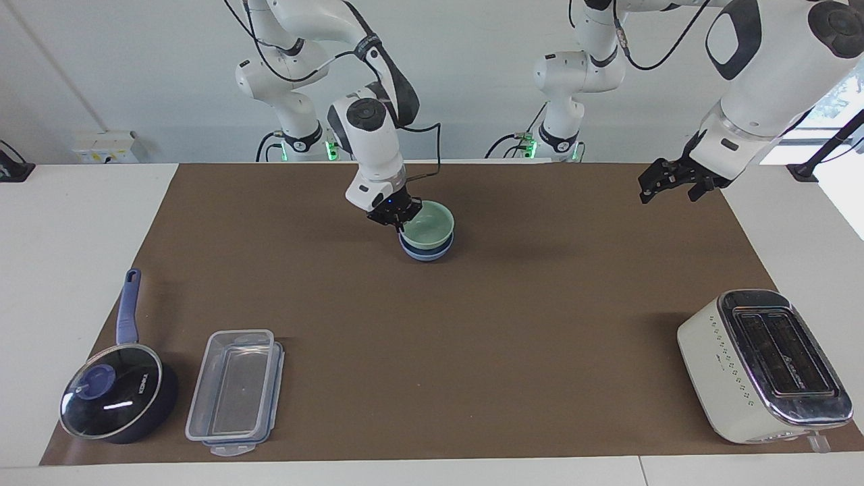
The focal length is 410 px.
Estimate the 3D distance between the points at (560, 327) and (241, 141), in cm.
166.5
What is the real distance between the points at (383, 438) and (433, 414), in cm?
10.6
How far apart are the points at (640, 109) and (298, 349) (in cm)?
177.5
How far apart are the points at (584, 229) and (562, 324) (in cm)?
29.6
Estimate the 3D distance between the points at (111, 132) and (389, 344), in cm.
177.8
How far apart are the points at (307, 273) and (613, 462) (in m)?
0.771
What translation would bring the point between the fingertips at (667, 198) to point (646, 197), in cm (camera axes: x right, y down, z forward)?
-4.9, 0.1, -2.2
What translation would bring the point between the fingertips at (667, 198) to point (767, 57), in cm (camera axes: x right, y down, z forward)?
-3.1, -13.6, -26.0
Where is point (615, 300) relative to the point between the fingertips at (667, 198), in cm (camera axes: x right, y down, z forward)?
1.5, 21.8, 24.4
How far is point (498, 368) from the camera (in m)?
0.891
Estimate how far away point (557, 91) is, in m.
1.150
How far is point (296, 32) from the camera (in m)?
0.778
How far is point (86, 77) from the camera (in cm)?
163.0
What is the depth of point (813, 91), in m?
0.465
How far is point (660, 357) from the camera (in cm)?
91.0
